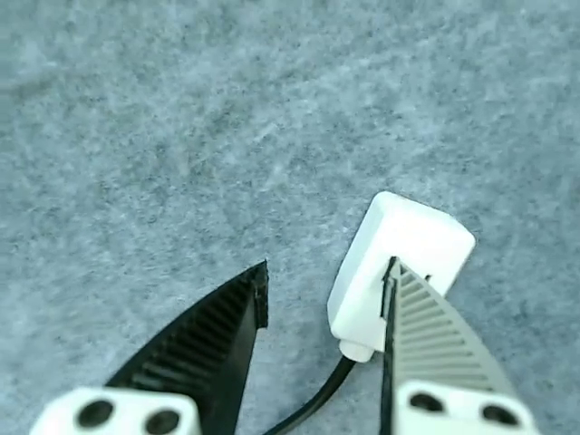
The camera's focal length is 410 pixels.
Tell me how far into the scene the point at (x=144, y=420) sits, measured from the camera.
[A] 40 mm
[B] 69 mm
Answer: B
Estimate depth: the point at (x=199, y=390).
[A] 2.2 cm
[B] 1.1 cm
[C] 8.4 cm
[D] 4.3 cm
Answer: C
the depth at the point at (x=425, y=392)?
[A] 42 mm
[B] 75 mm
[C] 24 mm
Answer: B
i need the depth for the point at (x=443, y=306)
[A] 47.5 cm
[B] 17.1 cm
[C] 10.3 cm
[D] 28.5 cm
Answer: C
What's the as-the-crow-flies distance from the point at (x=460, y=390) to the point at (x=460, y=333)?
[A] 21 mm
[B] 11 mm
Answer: A
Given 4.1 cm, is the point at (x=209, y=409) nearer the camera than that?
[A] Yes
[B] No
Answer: B
